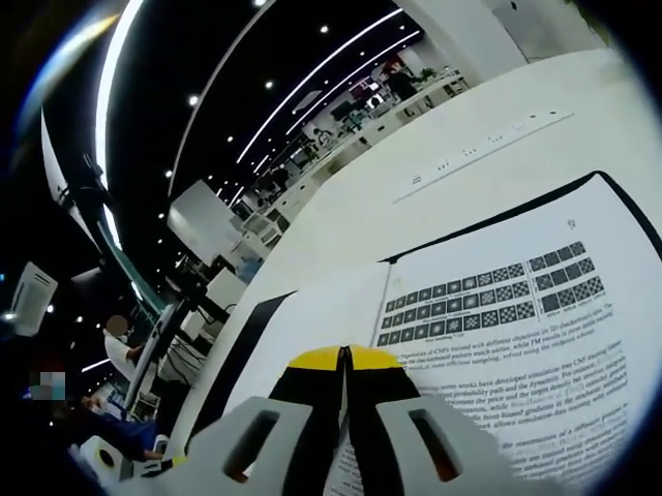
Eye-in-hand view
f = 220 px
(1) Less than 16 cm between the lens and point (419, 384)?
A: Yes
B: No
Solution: A
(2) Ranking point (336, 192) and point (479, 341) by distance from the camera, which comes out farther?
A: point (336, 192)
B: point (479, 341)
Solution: A
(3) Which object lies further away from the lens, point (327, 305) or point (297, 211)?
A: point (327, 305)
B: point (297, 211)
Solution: B
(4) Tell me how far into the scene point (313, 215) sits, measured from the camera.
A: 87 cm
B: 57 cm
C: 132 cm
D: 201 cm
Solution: B
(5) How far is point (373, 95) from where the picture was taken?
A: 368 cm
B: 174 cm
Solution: A
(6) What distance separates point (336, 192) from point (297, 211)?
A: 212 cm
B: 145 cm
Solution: A
